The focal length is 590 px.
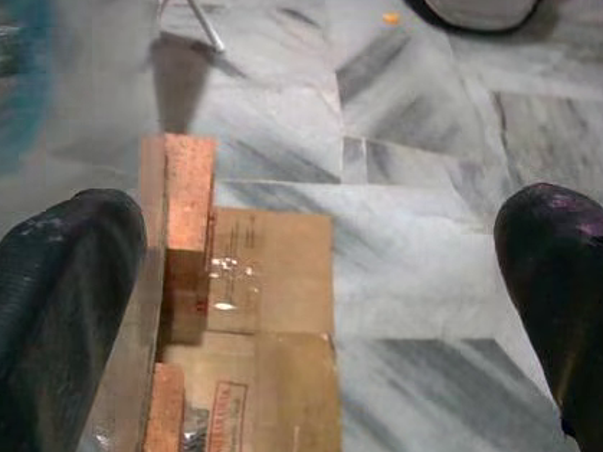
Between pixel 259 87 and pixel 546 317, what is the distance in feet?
4.02

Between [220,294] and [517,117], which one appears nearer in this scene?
[220,294]

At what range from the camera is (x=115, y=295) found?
0.295 feet

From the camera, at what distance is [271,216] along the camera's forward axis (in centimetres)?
105.8

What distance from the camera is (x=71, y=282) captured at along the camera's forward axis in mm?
72

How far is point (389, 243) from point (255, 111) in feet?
1.32

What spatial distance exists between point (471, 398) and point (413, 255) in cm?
25.8

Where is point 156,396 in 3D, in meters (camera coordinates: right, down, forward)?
(-0.161, 0.188, 0.653)

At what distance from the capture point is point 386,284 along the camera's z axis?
1016 mm

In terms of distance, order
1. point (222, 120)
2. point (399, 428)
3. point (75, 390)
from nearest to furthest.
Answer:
point (75, 390)
point (399, 428)
point (222, 120)

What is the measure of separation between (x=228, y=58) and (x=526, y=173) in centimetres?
69.7

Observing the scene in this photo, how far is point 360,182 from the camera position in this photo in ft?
3.76

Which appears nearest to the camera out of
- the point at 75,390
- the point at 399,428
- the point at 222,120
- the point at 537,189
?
the point at 75,390

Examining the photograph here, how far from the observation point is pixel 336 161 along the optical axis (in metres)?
1.17

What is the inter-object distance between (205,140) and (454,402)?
1.810 ft

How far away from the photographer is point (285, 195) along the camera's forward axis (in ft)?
3.59

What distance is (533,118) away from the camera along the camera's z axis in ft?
4.43

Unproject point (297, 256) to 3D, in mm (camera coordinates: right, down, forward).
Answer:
(-8, 53, 1016)

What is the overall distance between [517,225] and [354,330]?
874 millimetres

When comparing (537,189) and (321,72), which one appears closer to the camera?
(537,189)

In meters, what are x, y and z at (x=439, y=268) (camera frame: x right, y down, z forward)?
(0.244, 0.075, 1.055)

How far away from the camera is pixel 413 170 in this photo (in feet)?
3.89
